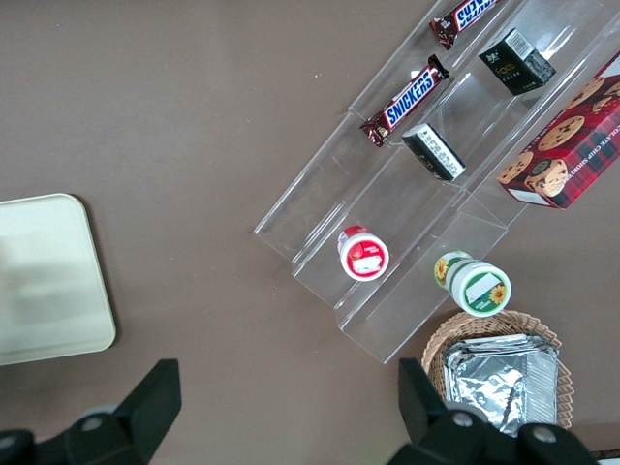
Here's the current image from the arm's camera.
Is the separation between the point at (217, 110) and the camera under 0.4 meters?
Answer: no
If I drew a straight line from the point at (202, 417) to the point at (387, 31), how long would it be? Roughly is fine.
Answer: approx. 0.69 meters
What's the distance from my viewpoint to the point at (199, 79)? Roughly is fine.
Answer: approx. 0.57 meters
